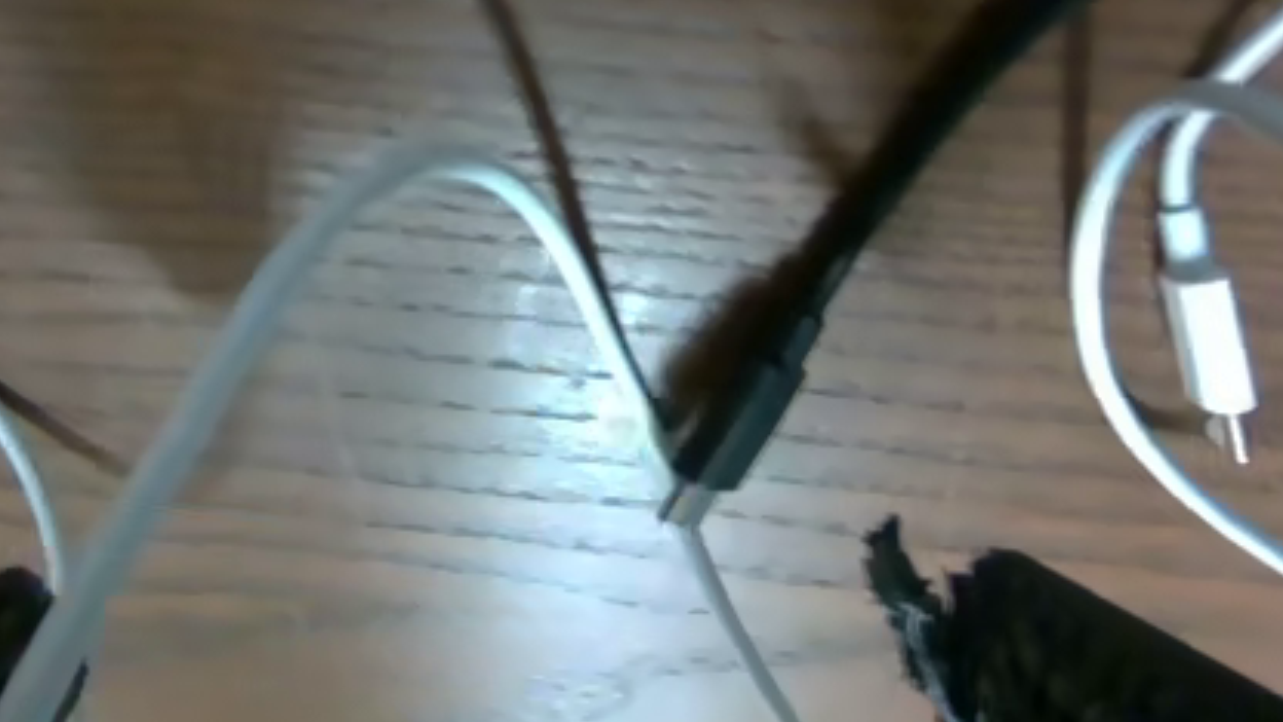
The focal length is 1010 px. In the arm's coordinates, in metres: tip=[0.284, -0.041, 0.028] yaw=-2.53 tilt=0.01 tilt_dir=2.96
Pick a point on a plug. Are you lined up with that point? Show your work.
Plug: pixel (729, 433)
Spot straight below the gripper: (498, 382)
Error right in the image ≈ 0.029 m
Error up in the image ≈ -0.003 m
Image right, in the arm's axes = (cos(yaw), sin(yaw)) = (cos(-2.53), sin(-2.53)) = (-0.819, -0.574)
Image up, in the arm's axes = (-sin(yaw), cos(yaw)) = (0.574, -0.819)
Move = error right * image right + error up * image up = 0.029 * (-0.819, -0.574) + (-0.003) * (0.574, -0.819) = (-0.025, -0.014) m
Target = tip + move = (0.284, -0.041) + (-0.025, -0.014) = (0.259, -0.055) m
Distance to move = sqrt((-0.025)^2 + (-0.014)^2) = 0.029 m
Lined up (within 0.02 m)? 0.029 >= 0.02, so no
